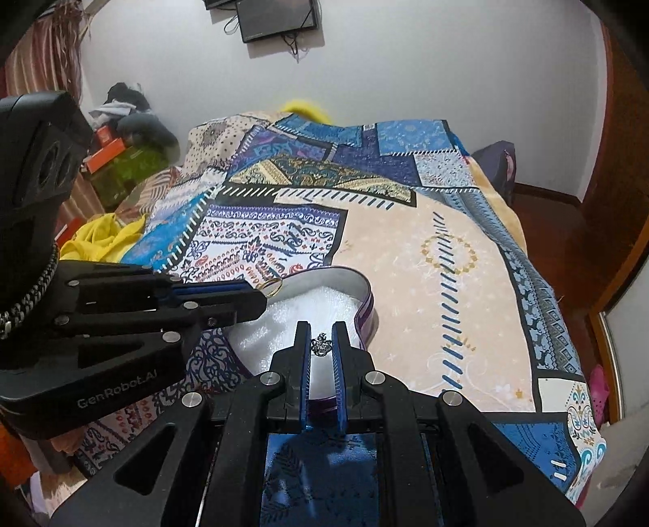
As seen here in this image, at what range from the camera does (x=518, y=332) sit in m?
0.134

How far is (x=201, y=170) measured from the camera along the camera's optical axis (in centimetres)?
51.2

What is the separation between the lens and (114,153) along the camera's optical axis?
1023 millimetres

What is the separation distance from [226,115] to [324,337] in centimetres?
156.0

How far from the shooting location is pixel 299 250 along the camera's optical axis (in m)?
0.243

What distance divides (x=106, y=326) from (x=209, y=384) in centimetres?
10.4

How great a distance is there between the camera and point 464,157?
47.7 centimetres

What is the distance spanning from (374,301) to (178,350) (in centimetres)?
14.2

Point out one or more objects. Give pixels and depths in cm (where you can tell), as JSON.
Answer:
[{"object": "small dark silver stud earring", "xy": [322, 345], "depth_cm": 14.2}, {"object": "gold hoop earring", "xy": [271, 285]}, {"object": "heart-shaped purple tin", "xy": [365, 302], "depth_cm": 14.5}]

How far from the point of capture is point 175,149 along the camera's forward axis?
4.733ft

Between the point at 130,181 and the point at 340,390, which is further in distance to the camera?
the point at 130,181

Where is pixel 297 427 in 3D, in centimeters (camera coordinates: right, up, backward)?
(-0.5, -4.8, -6.4)

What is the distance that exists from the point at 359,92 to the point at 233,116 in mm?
819

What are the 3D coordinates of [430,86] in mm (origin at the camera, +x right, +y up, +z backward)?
(590, 938, -942)

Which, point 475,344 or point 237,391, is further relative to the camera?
point 475,344

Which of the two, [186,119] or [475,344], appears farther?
[186,119]

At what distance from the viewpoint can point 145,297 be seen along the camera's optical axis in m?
0.115

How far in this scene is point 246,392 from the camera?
7.0cm
